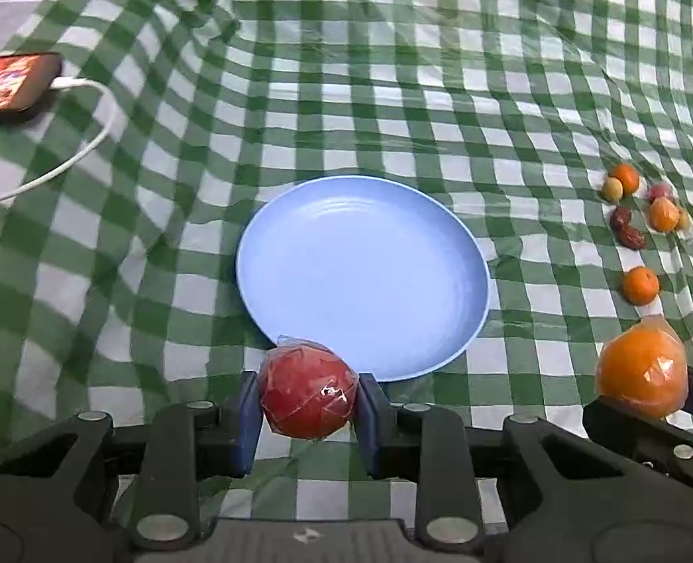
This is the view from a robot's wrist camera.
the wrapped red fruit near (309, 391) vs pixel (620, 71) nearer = wrapped red fruit near (309, 391)
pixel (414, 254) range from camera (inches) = 16.3
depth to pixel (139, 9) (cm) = 39.4
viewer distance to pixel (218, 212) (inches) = 16.1
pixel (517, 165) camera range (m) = 0.505
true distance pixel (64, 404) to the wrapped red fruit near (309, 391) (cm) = 16.5
